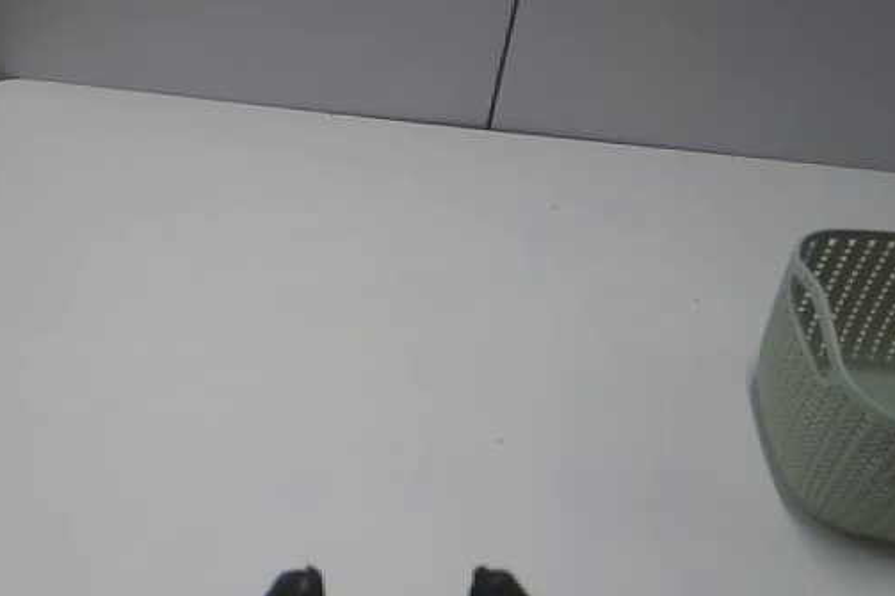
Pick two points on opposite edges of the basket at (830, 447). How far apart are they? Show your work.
Actual size ≈ 14.8 cm
Opposite edges: (847, 230), (847, 532)
Apparent size = 532 - 230 = 302 px
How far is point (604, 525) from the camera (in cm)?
39.6
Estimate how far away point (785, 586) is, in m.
0.380
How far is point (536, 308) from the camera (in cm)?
49.8
